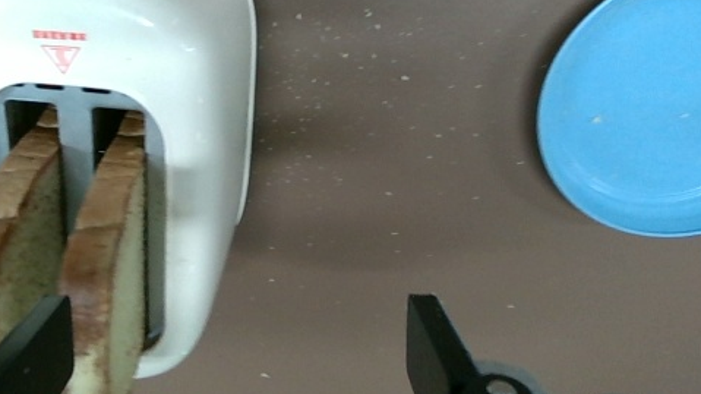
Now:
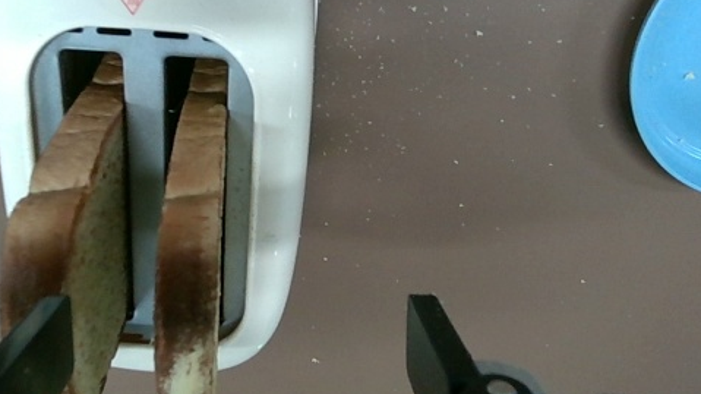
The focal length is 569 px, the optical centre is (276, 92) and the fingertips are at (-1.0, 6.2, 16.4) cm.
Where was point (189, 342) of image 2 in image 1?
[85, 347]
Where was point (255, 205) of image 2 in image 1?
[169, 234]
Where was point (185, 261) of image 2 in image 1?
[81, 281]
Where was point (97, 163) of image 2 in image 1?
[27, 197]
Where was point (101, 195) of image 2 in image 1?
[32, 224]
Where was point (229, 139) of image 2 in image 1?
[148, 177]
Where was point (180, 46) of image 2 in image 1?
[104, 99]
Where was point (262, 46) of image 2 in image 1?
[171, 100]
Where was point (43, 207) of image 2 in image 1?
out of view
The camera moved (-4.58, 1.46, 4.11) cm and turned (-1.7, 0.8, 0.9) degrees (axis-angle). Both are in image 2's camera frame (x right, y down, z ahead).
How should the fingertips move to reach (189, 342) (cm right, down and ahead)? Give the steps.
In image 1: (85, 347)
Lens distortion: small
With the camera's turn undone = (85, 347) rotated by (1.7, -0.8, -0.9) degrees = (83, 331)
Shift in x = 83 − 189 = -106 px
Pixels from centre = 83 − 276 = -193 px
Depth = (focal length × move right − pixels from centre × move ahead) / shift = (569 × (-4.58) − (-193) × 4.11) / (-106) = (-2606.02 − (-793.23)) / (-106) = -1812.79 / (-106) = 17.1 cm
Right of the camera = (x − centre x) × depth / focal length = (189 − 276) × 17.1 / 569 = -2.6 cm
Down from the camera = (y − centre y) × depth / focal length = (342 − 92) × 17.1 / 569 = 7.5 cm
From the fingertips = (right, down, depth) − fingertips = (-2.6, 7.5, 17.1) − (-1.0, 6.2, 16.4) = (-1.6, 1.3, 0.7) cm
If I closed now, would that point be between the fingertips? maybe
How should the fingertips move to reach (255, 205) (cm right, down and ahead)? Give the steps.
In image 1: (169, 234)
Lens distortion: small
With the camera's turn undone = (169, 234) rotated by (1.7, -0.8, -0.9) degrees = (164, 218)
Shift in x = 164 − 255 = -91 px
Pixels from centre = 164 − 276 = -112 px
Depth = (focal length × move right − pixels from centre × move ahead) / shift = (569 × (-4.58) − (-112) × 4.11) / (-91) = (-2606.02 − (-460.32)) / (-91) = -2145.7 / (-91) = 23.6 cm
Right of the camera = (x − centre x) × depth / focal length = (255 − 276) × 23.6 / 569 = -0.9 cm
Down from the camera = (y − centre y) × depth / focal length = (205 − 92) × 23.6 / 569 = 4.7 cm
From the fingertips = (right, down, depth) − fingertips = (-0.9, 4.7, 23.6) − (-1.0, 6.2, 16.4) = (0.1, -1.5, 7.2) cm
If I closed now, would that point be between the fingertips? no
